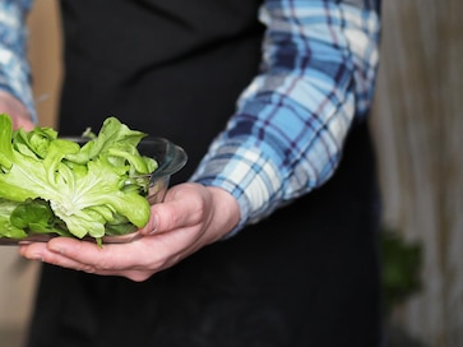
Input: Distance from the clear plastic container at (156,193) to the green lettuce at (40,175)? Measure in m. A rough figure will do.
Output: They're about 0.1 meters apart.
